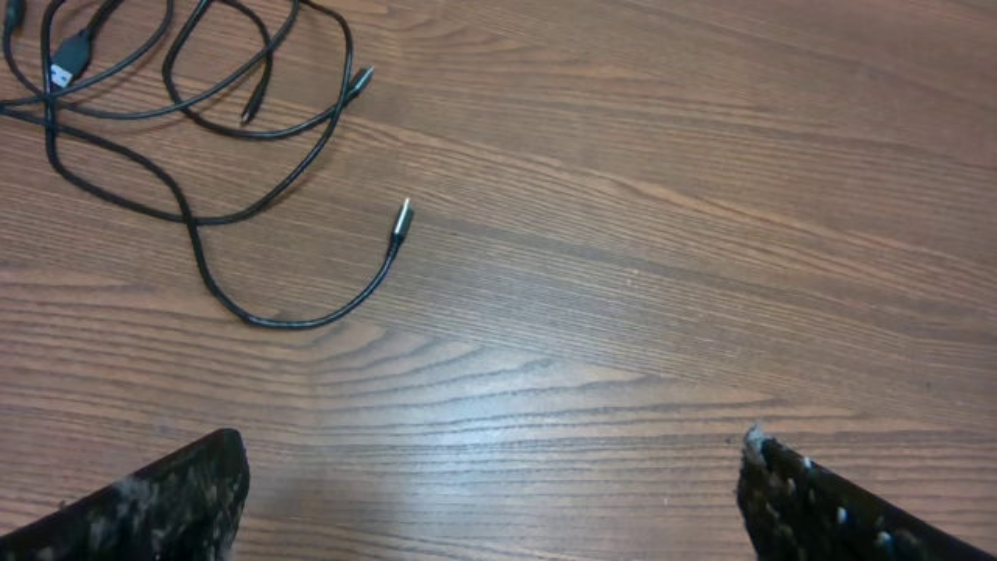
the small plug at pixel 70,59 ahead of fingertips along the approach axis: 0.316 m
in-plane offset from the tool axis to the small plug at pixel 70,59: 0.304 m left and 0.057 m up
